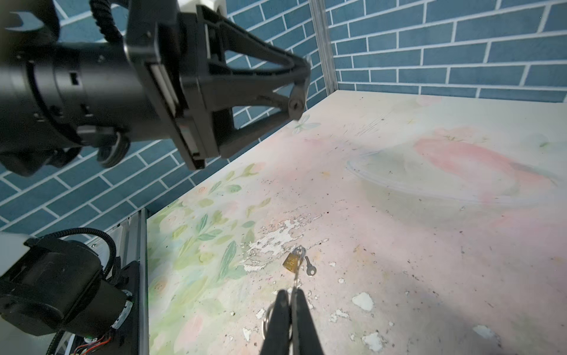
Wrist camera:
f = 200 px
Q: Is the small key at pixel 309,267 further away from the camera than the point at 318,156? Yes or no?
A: no
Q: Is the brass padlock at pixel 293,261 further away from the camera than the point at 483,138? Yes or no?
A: no
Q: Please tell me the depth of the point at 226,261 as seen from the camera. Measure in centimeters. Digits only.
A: 33.2
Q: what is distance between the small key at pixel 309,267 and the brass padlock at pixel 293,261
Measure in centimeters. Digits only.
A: 2.3
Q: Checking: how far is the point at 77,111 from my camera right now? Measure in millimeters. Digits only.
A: 112
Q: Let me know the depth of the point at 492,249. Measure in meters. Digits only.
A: 0.219
